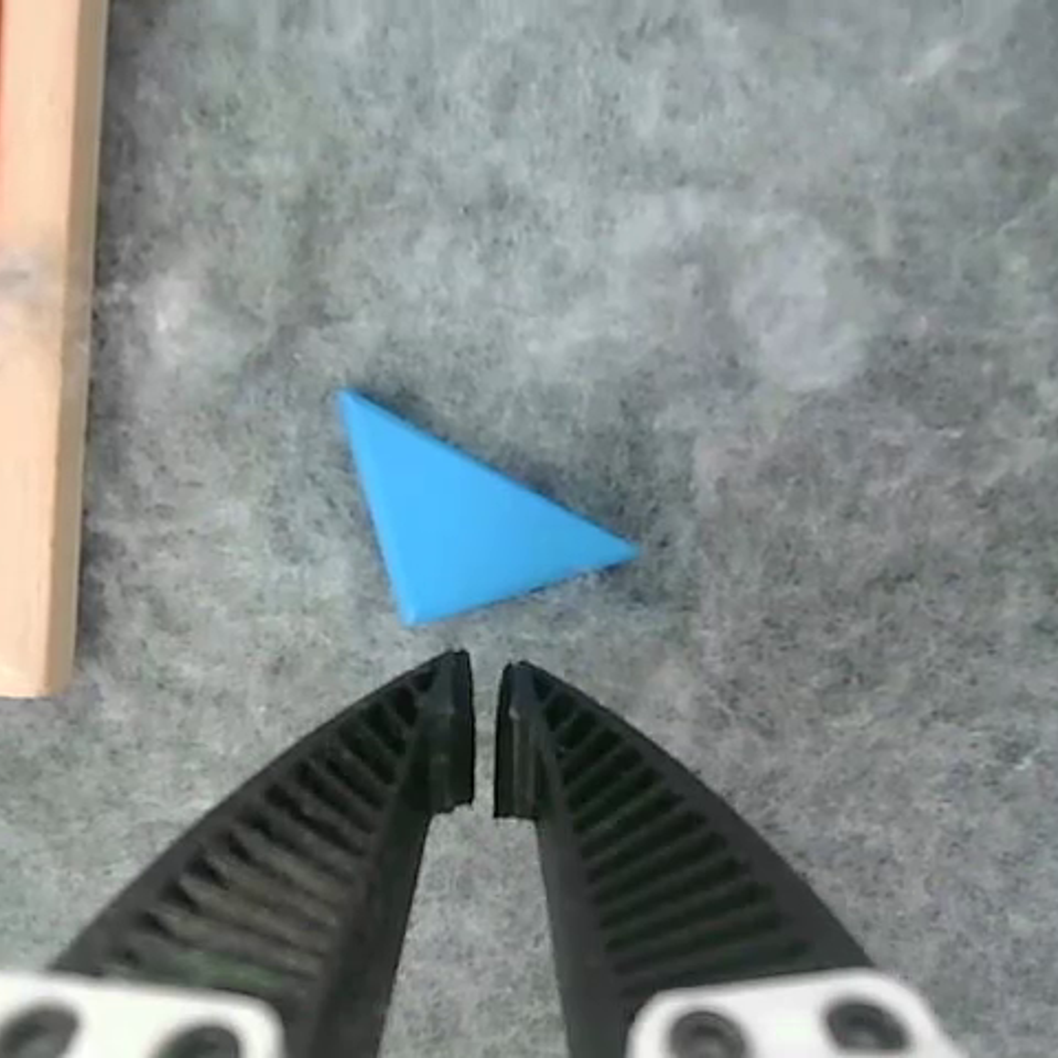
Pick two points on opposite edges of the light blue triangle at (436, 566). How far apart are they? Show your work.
Physical size ≈ 2.4 cm
Edge pixels: (405, 623), (490, 468)
Size in the image = √((490 - 405)² + (623 - 468)²) = 177 px
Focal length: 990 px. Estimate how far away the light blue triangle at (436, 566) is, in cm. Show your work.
Distance = focal length × physical size / size in the image = 990 × 2.4 / 177 = 13.4 cm
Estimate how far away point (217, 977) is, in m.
0.079
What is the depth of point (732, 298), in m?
0.141
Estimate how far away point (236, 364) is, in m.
0.141
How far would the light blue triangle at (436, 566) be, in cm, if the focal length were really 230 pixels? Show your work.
Distance = focal length × physical size / size in the image = 230 × 2.4 / 177 = 3.1 cm
